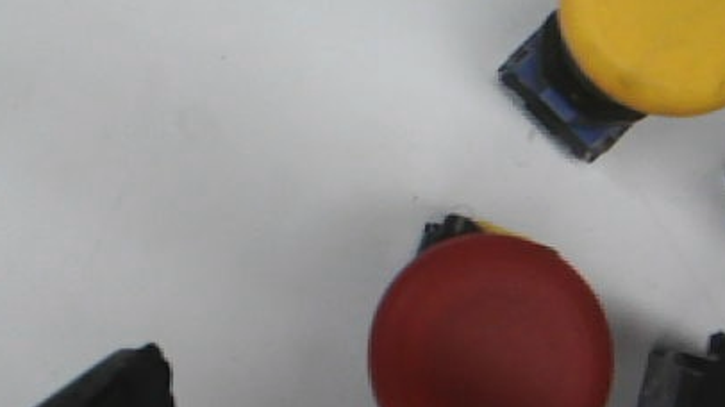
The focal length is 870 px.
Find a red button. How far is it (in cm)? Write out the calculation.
Position in the image: (490, 345)
Opposite edges: (370, 357), (611, 357)
Span in the image = 611 - 370 = 241 px
Real span ~ 3.8 cm
Distance from the camera = focal length * real span / span in the image = 870 * 3.8 / 241 = 13.7 cm
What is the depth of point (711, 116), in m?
0.217
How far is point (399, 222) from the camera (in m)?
0.212
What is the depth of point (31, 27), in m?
0.211
